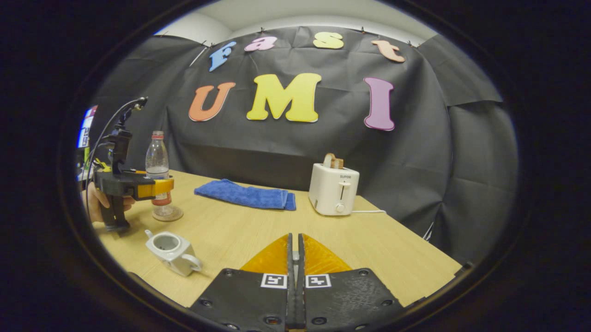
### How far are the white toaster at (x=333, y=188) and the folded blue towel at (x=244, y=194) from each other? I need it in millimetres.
315

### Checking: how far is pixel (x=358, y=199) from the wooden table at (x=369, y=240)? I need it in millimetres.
357

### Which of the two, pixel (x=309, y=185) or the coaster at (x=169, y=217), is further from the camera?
pixel (x=309, y=185)

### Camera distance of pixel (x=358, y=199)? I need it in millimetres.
646

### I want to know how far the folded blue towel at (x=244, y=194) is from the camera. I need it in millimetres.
542

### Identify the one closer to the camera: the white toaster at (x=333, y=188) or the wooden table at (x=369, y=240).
wooden table

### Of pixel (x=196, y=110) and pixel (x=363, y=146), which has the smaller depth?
pixel (x=363, y=146)

